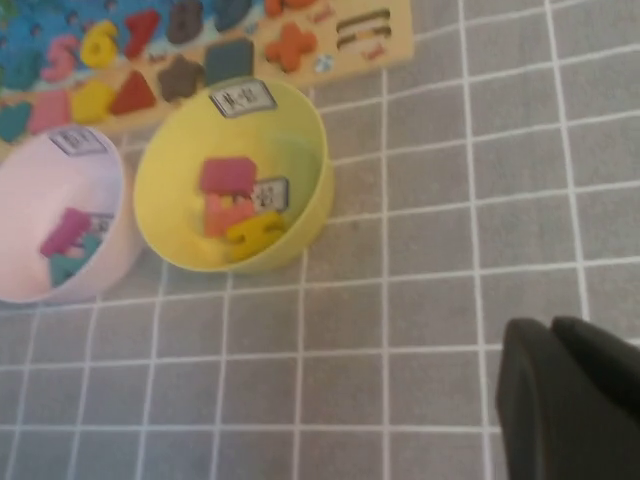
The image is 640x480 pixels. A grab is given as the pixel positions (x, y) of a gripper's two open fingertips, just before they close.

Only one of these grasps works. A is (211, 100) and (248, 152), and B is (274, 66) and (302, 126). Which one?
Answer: A

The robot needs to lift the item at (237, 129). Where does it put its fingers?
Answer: [[242, 309], [268, 185]]

